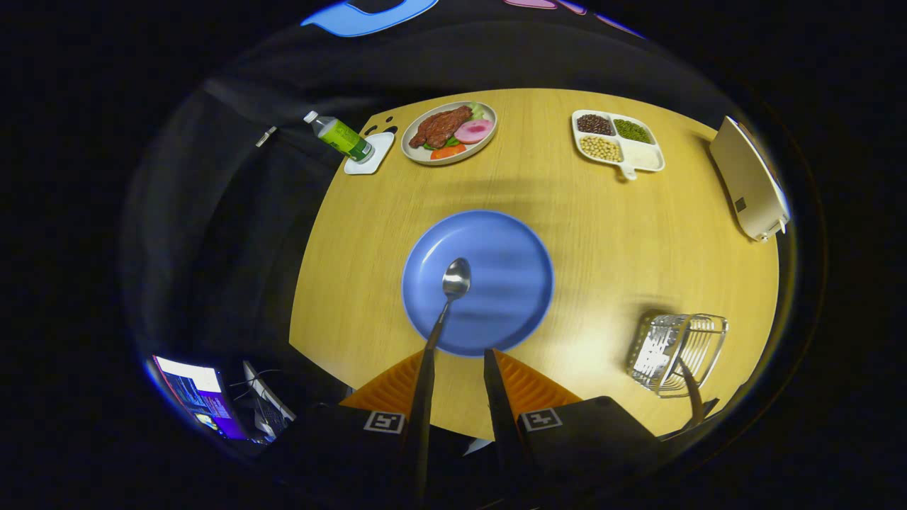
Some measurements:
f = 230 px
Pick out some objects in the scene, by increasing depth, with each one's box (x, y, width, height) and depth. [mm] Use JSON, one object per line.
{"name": "white divided tray", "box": [571, 110, 94, 70], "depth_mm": 250}
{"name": "plate of food", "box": [571, 110, 94, 70], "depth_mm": 254}
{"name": "blue plate", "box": [402, 210, 152, 147], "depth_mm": 289}
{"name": "green bottle", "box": [304, 110, 70, 53], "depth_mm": 351}
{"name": "plate of food", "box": [401, 101, 97, 65], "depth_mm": 379}
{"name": "white coaster", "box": [344, 132, 51, 42], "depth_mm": 470}

